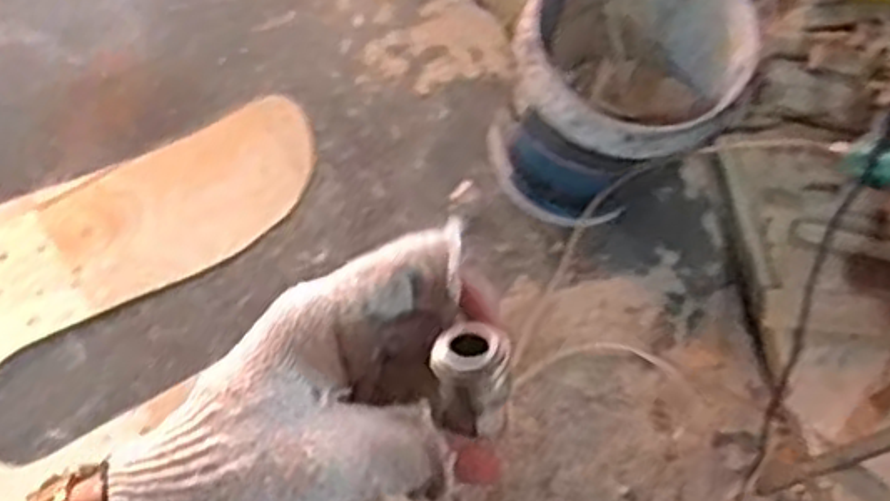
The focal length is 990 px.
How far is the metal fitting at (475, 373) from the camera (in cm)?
32.1
